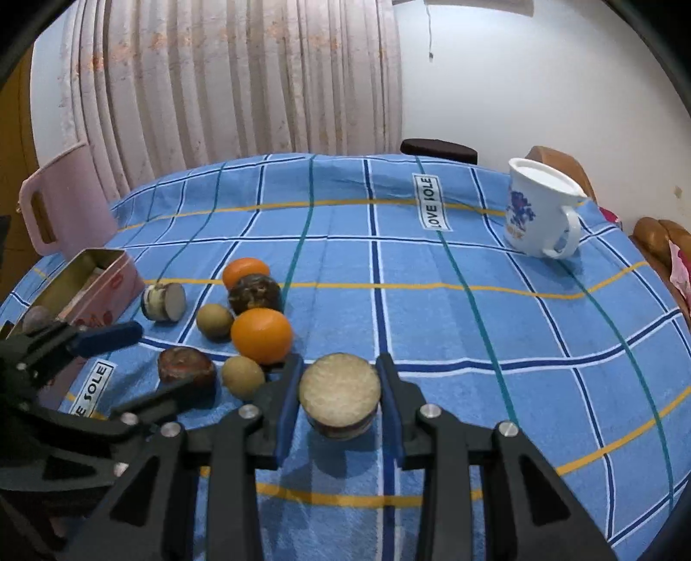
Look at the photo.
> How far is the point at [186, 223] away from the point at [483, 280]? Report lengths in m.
0.396 meters
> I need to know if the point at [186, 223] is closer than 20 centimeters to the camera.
No
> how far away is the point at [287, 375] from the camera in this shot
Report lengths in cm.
10.0 centimeters
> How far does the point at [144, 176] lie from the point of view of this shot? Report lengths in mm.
793 millimeters
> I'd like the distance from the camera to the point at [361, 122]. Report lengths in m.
1.739 meters
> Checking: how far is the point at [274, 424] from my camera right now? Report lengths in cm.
7.2 centimeters
